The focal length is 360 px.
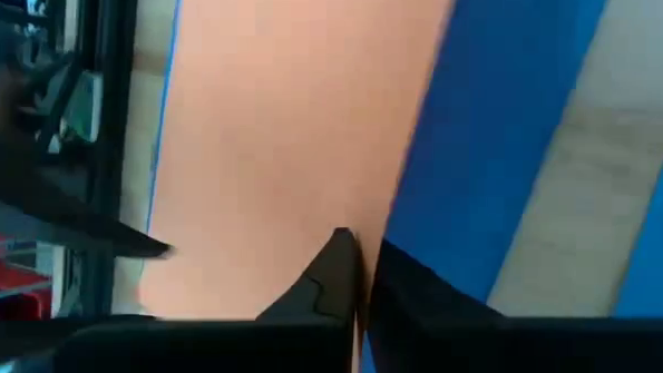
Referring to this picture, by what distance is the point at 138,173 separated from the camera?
28.7cm

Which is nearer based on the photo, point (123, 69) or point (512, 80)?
point (512, 80)

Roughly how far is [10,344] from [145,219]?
16.8 cm

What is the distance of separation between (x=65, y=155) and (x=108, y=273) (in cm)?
11.2

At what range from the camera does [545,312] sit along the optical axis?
4.18 inches

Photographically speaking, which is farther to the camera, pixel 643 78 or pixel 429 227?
pixel 429 227

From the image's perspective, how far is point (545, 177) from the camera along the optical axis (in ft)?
0.348

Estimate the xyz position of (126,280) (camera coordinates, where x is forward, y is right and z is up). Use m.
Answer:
(0.313, -0.181, -0.082)

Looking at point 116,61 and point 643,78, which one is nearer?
point 643,78

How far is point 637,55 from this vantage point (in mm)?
92

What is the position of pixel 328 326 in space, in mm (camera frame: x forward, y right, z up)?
(34, 0, -13)

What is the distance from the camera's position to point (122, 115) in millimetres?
299

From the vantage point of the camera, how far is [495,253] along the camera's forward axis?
115 mm

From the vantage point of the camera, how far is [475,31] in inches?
4.56

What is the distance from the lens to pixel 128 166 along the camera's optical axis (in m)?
0.299

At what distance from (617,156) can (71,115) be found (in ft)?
1.196

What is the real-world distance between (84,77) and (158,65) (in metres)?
0.088
